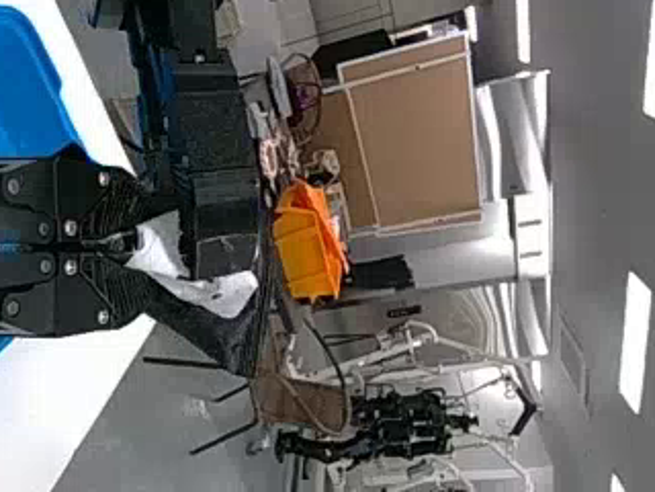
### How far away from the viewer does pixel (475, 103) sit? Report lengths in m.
Roughly 3.70m.

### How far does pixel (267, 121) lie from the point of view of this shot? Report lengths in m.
1.44m from the camera.

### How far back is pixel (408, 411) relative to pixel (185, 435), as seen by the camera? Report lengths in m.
About 0.84m further away.

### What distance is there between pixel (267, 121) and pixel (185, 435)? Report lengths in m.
Straight line: 1.52m.

